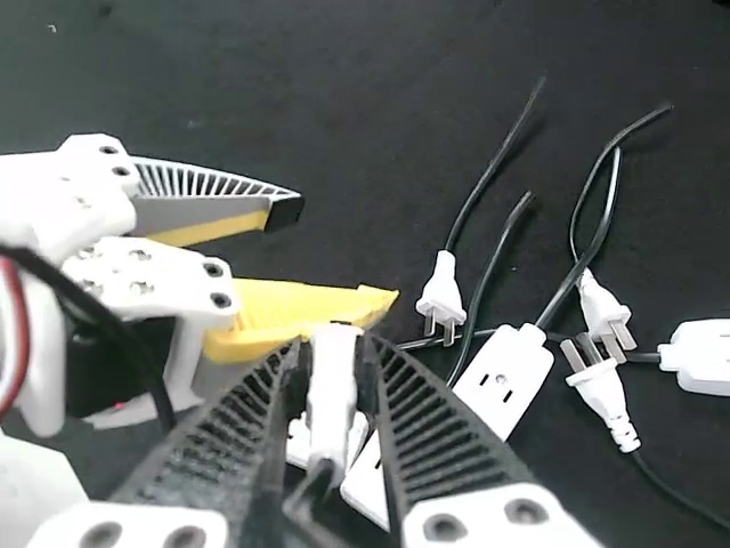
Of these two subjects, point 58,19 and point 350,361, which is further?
point 58,19

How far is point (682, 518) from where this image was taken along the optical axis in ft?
0.703

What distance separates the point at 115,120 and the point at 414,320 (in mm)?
227

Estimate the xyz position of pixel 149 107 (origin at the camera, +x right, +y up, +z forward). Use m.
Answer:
(-0.143, 0.105, 0.326)

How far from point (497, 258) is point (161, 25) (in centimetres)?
27.8

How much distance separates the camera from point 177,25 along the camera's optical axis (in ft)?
1.153

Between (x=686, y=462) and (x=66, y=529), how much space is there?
0.238 metres

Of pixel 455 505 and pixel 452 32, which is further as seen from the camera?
pixel 452 32

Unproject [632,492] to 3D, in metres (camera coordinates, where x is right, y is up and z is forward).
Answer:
(0.109, -0.093, 0.219)

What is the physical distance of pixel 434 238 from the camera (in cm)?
28.1

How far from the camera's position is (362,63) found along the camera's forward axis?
13.05 inches

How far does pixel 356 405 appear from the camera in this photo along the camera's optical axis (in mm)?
123

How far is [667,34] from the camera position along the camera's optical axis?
321mm

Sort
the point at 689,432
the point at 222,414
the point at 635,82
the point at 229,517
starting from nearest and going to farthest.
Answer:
the point at 229,517
the point at 222,414
the point at 689,432
the point at 635,82

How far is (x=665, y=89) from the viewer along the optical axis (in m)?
0.304

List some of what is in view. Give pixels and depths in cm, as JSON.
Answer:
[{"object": "white oblong plastic outlet socket", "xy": [508, 384], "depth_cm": 22.6}, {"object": "white moulded plastic plug", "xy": [335, 393], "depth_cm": 12.0}]

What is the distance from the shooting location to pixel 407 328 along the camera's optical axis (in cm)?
26.1

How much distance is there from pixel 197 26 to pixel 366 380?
12.76 inches
